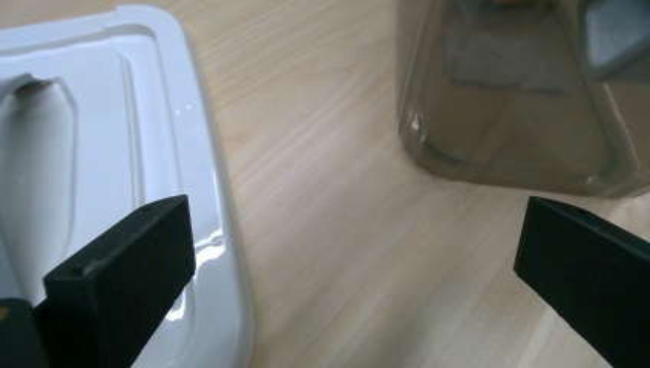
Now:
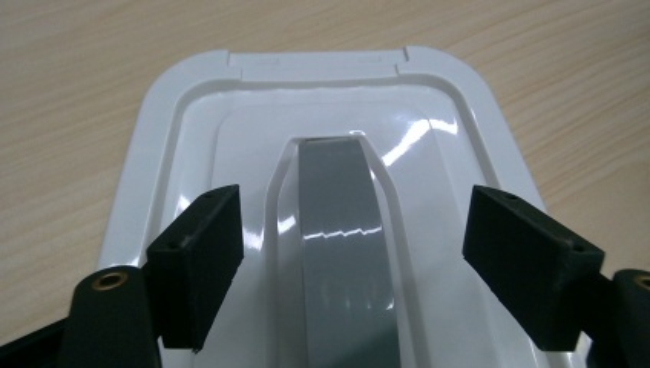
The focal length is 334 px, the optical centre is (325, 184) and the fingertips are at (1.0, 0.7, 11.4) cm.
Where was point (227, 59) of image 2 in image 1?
out of view
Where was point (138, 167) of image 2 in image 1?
out of view
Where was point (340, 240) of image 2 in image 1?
out of view
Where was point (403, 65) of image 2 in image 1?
[110, 20]
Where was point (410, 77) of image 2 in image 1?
[116, 28]
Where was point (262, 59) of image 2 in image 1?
out of view
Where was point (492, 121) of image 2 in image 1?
[179, 56]
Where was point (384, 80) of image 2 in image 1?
[94, 35]
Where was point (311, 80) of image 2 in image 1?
[24, 45]
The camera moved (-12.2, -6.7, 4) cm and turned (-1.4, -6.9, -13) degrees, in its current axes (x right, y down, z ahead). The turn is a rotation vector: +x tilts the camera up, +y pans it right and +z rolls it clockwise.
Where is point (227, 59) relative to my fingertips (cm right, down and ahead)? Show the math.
Same point in image 1: out of view, so can't triangulate
Depth ≈ 17.4 cm
Right of the camera = (x - centre x) × depth / focal length = (227 - 325) × 17.4 / 334 = -5.1 cm
Down from the camera = (y - centre y) × depth / focal length = (59 - 184) × 17.4 / 334 = -6.5 cm
Offset = (right, down, depth) - fingertips = (-5.1, -6.5, 17.4) - (1.0, 0.7, 11.4) = (-6.1, -7.2, 6.0) cm
If I closed now, would that point be between the fingertips? no
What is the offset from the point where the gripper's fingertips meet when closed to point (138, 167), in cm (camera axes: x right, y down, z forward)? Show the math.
Same point in image 1: out of view, so can't triangulate
Depth ≈ 14.3 cm
Right of the camera = (x - centre x) × depth / focal length = (138 - 325) × 14.3 / 334 = -8.0 cm
Down from the camera = (y - centre y) × depth / focal length = (167 - 184) × 14.3 / 334 = -0.7 cm
Offset = (right, down, depth) - fingertips = (-8.0, -0.7, 14.3) - (1.0, 0.7, 11.4) = (-9.0, -1.4, 2.9) cm
If I closed now, would that point be between the fingertips? no
